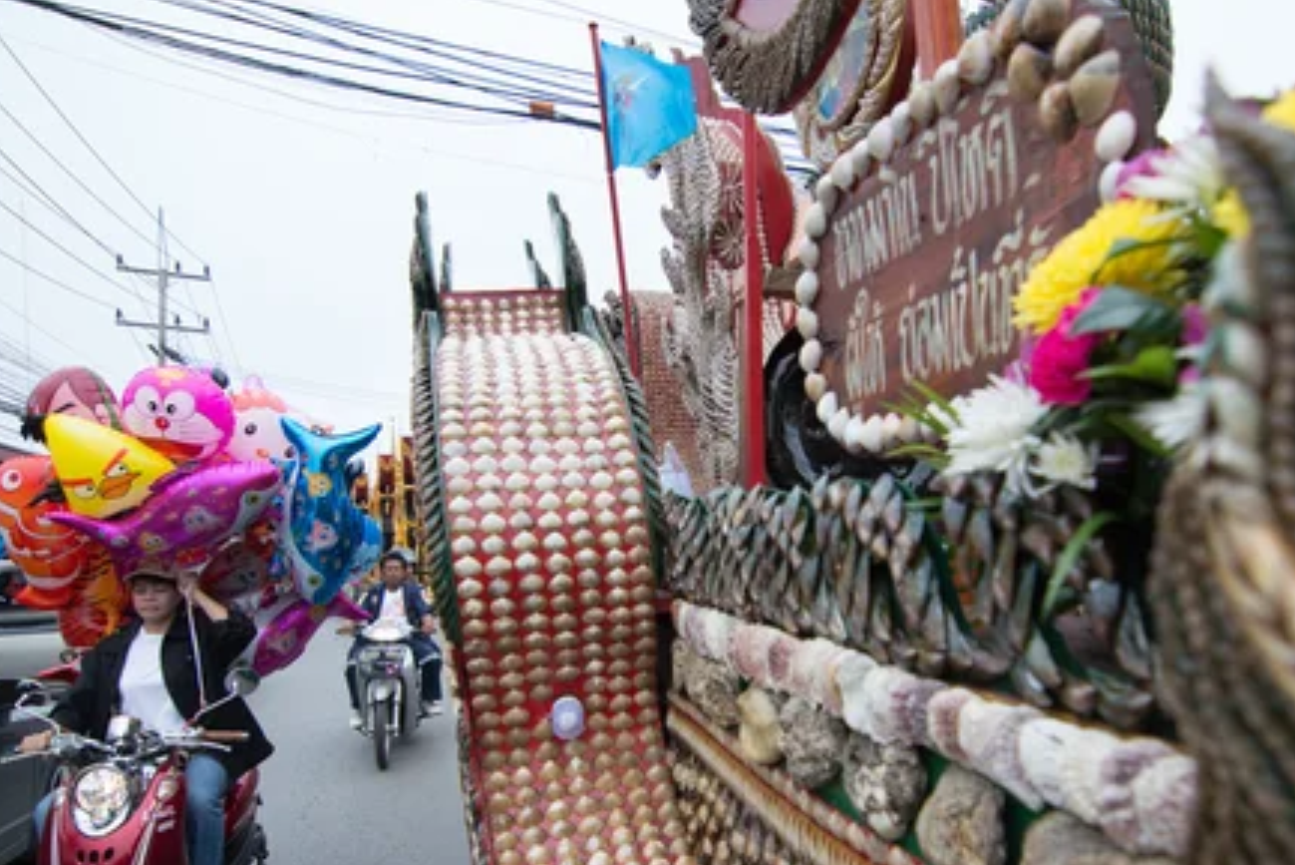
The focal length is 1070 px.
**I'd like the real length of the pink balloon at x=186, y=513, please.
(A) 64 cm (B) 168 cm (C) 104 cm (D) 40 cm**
A

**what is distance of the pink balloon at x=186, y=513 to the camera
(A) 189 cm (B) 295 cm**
B

